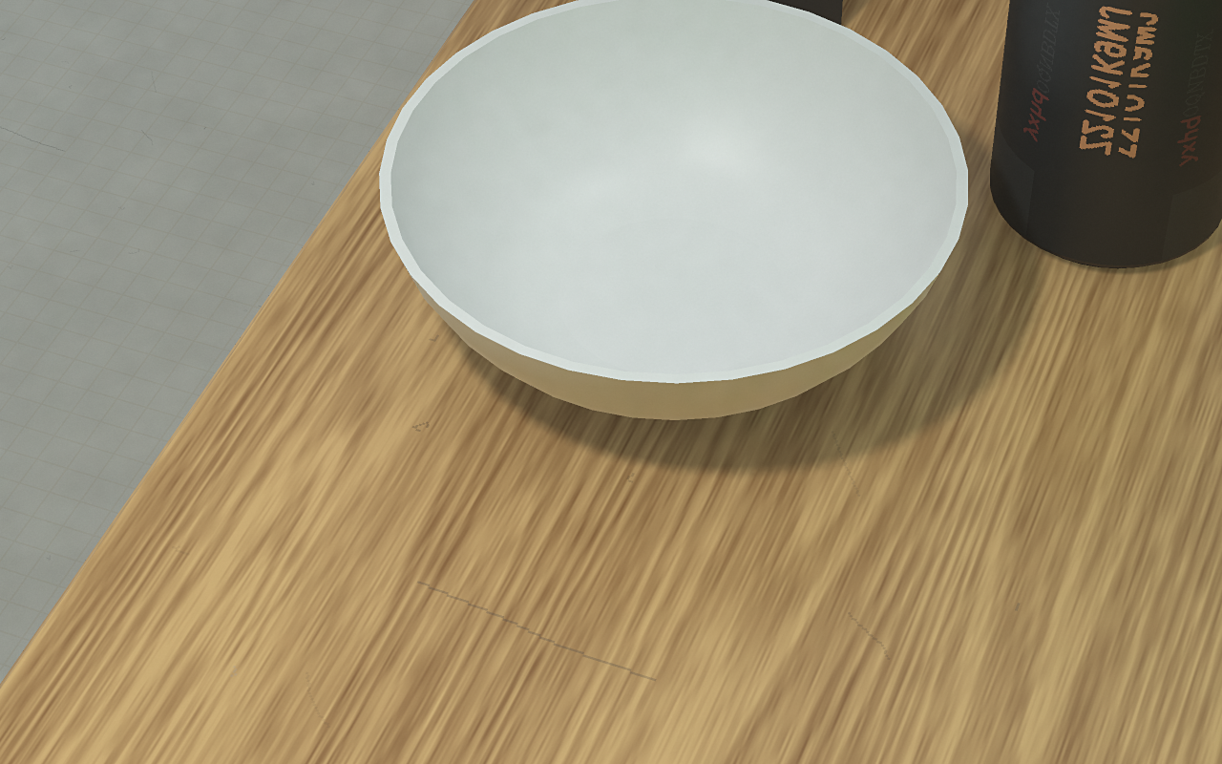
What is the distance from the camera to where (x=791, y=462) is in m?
0.710

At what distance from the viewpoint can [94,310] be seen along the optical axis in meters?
1.638

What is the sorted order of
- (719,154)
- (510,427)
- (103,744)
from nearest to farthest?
(103,744) < (510,427) < (719,154)

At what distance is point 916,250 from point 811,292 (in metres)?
0.036

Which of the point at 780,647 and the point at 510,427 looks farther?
the point at 510,427

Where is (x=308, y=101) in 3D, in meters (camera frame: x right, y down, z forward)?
(-0.193, -0.179, 1.770)

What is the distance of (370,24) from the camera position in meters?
1.824

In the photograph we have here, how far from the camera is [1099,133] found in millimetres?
722

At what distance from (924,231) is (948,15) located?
0.443ft

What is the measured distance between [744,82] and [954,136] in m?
0.074

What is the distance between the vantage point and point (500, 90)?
761 millimetres

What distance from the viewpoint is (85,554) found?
1506 mm

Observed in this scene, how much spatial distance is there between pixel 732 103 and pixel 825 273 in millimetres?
59

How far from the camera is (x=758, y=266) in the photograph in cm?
75.5

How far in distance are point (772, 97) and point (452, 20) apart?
1.078 metres

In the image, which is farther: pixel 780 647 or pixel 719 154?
pixel 719 154

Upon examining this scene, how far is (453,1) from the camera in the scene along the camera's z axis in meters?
1.840

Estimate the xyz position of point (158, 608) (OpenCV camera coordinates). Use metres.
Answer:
(-0.111, 0.056, 0.679)

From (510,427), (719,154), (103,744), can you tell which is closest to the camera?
(103,744)

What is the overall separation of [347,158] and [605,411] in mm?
1062

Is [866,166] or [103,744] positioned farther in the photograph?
[866,166]

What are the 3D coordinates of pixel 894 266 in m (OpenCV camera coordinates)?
(0.075, -0.030, 0.731)

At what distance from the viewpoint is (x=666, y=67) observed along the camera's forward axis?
77.5 cm
